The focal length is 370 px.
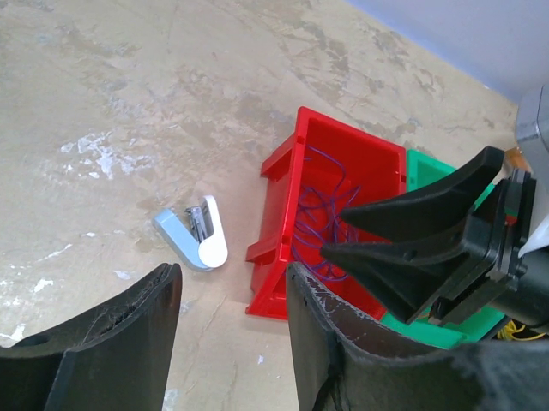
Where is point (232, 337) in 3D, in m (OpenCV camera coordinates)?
(-0.038, 0.118, 0.324)

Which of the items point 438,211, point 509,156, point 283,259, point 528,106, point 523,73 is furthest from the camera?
point 523,73

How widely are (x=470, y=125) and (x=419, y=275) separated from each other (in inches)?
16.14

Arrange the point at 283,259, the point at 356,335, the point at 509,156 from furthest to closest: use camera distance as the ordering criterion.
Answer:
1. the point at 509,156
2. the point at 283,259
3. the point at 356,335

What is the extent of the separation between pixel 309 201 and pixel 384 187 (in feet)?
0.254

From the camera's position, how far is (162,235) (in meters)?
0.314

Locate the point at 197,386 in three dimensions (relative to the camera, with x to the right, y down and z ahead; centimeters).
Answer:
(-6.4, 15.1, 30.1)

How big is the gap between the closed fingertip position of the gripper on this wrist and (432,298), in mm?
140

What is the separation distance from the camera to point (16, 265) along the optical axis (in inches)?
10.52

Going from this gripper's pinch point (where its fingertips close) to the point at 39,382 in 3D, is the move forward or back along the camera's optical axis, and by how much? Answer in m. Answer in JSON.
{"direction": "back", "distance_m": 0.101}

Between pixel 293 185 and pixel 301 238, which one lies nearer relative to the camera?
pixel 293 185

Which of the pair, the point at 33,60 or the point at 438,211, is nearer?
the point at 438,211

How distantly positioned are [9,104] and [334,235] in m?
0.326

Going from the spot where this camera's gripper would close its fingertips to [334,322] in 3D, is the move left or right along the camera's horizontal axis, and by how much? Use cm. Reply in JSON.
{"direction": "right", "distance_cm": 3.1}

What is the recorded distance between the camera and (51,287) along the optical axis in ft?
0.898

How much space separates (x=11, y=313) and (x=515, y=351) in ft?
1.045

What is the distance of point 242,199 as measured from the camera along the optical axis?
1.198ft

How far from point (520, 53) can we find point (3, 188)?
0.668m

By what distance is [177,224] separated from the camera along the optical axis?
307 millimetres

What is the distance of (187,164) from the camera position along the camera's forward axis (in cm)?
35.0

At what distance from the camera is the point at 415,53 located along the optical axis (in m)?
0.552

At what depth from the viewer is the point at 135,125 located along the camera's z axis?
33.9cm

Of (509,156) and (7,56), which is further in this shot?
(509,156)

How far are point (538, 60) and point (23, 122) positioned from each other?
0.667m

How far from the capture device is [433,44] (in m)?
0.565

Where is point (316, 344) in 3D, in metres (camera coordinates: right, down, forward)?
(0.009, 0.032, 0.084)

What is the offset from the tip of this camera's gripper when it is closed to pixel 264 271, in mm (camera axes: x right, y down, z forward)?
(8, 31, 173)
